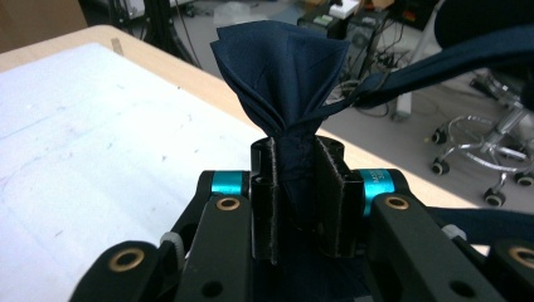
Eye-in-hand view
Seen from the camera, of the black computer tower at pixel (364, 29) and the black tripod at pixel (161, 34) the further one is the black computer tower.
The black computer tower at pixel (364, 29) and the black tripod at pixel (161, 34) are 1002 millimetres apart.
